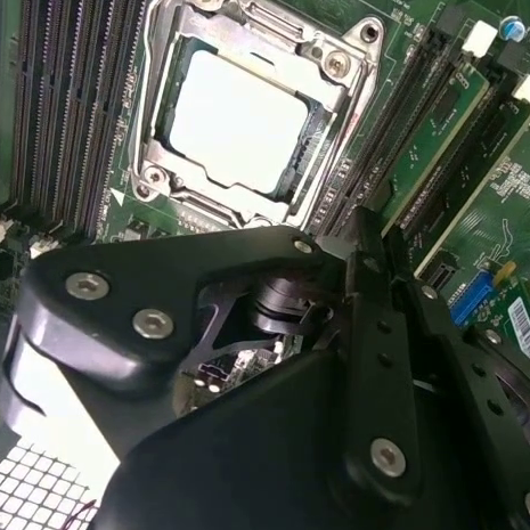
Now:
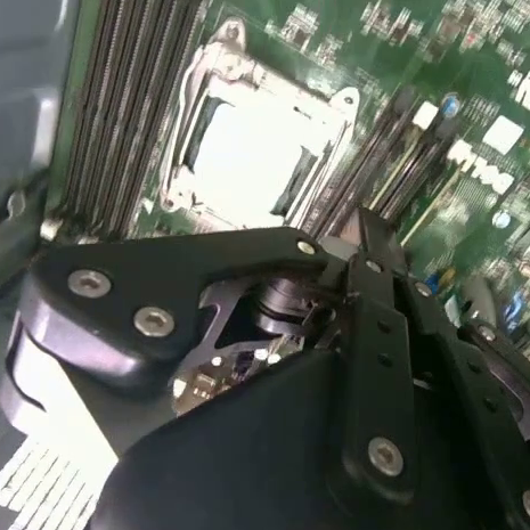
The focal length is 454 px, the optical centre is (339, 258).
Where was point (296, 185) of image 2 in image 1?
[304, 156]
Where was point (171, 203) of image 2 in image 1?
[146, 190]
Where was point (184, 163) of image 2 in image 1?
[157, 136]
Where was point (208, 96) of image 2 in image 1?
[181, 38]
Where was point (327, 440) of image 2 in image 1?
on the gripper
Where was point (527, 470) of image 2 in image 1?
on the gripper
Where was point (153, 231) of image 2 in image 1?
[126, 229]
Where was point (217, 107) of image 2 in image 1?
[193, 55]
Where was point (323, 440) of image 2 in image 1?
on the gripper
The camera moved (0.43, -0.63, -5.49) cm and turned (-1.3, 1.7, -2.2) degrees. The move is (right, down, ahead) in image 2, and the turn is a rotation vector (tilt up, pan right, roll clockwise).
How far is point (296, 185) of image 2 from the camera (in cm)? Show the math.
In image 1: (304, 156)
Lens distortion: small
Without the rotation = (304, 156) rotated by (1.3, -1.7, 2.2) degrees = (294, 143)
Disparity in y = 143 - 185 = -42 px
Pixels from centre = 143 - 258 = -115 px
Depth = (focal length * move down - pixels from centre * move ahead) / disparity = (454 * (-0.63) - (-115) * (-5.49)) / (-42) = (-286.02 - 631.35) / (-42) = -917.37 / (-42) = 21.8 cm
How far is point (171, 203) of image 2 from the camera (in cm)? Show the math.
In image 1: (146, 190)
Lens distortion: small
Without the rotation = (146, 190) rotated by (1.3, -1.7, 2.2) degrees = (132, 171)
Disparity in x = 132 - 171 = -39 px
Pixels from centre = 132 - 339 = -207 px
Depth = (focal length * move right - pixels from centre * move ahead) / disparity = (454 * 0.43 - (-207) * (-5.49)) / (-39) = (195.22 - 1136.43) / (-39) = -941.21 / (-39) = 24.1 cm
